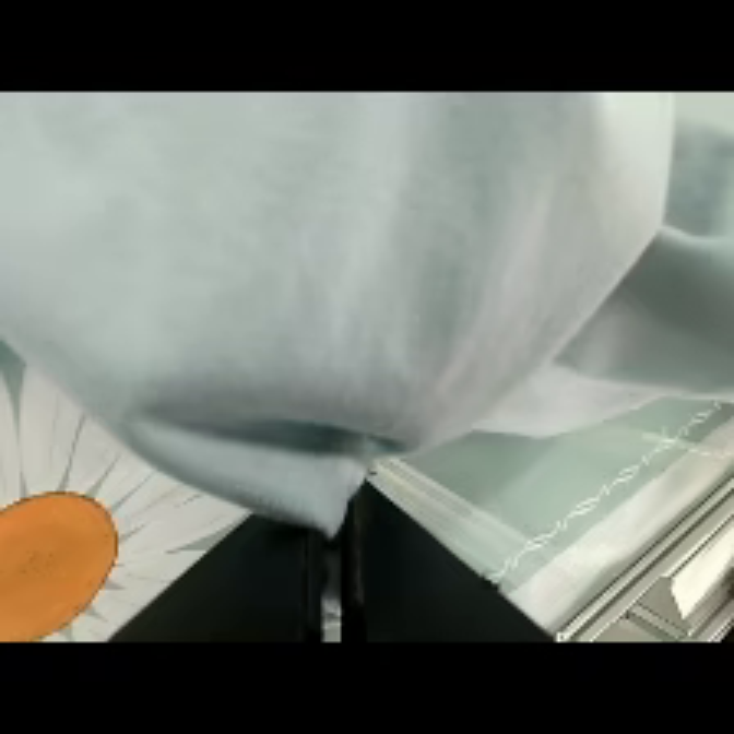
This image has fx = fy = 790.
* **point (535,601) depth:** 367mm
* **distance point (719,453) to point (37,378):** 410mm
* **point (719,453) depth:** 455mm
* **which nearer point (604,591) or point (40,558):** Point (40,558)
